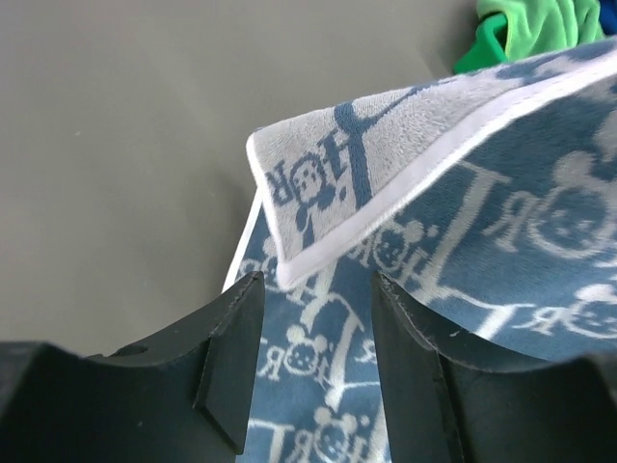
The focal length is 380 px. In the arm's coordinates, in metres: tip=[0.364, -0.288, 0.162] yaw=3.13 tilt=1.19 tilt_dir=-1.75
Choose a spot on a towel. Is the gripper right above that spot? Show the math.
Towel: pixel (543, 26)
Spot straight below the gripper: (242, 308)
Error right in the picture ≈ 0.277 m
Error up in the picture ≈ 0.289 m
Picture right, in the arm's axes = (cos(yaw), sin(yaw)) = (cos(3.13), sin(3.13)) = (-1.000, 0.012)
Picture up, in the arm's axes = (-sin(yaw), cos(yaw)) = (-0.012, -1.000)
Move = error right · picture right + error up · picture up = 0.277 · (-1.000, 0.012) + 0.289 · (-0.012, -1.000) = (-0.280, -0.286) m
New position = tip + move = (0.364, -0.288) + (-0.280, -0.286) = (0.084, -0.574) m
Distance to move = √((-0.280)² + (-0.286)²) = 0.400 m
Lined up (within 0.02 m)? 0.400 ≥ 0.02, so no
